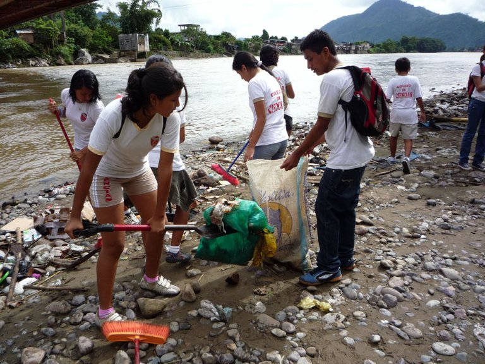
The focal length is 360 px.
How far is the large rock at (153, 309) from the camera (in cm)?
271.9
